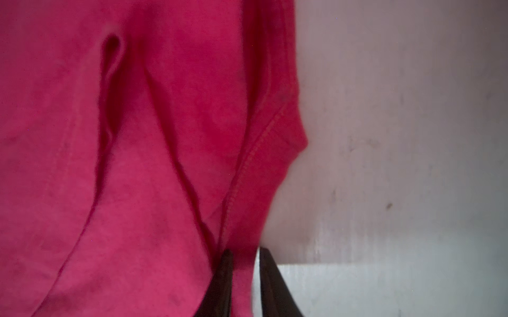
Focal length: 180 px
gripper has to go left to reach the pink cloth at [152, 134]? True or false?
true
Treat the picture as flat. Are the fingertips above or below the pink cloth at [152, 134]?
below
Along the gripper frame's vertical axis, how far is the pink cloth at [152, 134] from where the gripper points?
0.060 m up
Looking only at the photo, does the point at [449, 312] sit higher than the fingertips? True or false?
false
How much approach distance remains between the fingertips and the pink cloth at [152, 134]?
0.012 m
